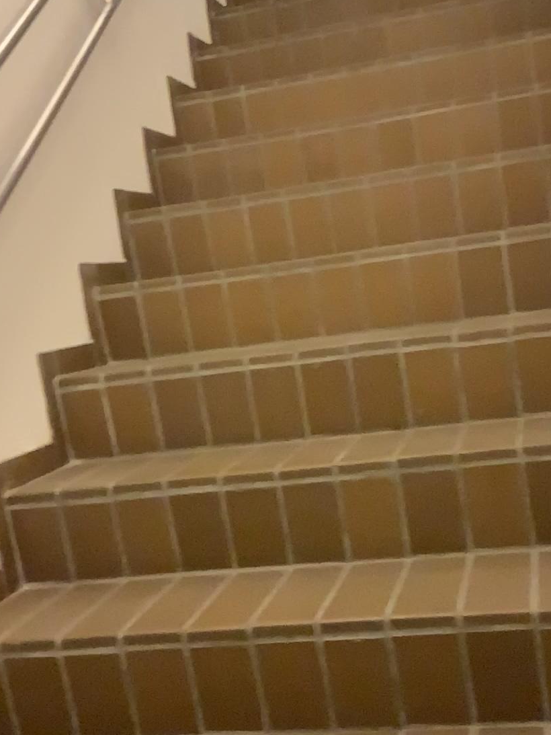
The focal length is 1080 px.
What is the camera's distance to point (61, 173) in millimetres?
2459

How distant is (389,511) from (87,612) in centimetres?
54

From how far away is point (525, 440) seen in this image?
6.01 feet

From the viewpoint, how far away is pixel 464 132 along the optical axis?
280 centimetres

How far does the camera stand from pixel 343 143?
113 inches

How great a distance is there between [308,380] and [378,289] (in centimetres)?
35

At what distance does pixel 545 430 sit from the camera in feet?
6.08

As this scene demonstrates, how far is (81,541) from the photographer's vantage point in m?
2.00

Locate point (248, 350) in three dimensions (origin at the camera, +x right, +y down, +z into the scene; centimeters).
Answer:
(-6, -4, 222)

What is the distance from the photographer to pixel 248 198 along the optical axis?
2820 millimetres

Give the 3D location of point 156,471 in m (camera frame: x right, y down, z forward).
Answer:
(-0.22, 0.19, 2.03)

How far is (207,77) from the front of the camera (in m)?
3.45

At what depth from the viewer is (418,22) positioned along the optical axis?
11.3 ft

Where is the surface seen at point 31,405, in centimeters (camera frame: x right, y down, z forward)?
(-50, 8, 221)

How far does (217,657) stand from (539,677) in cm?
49
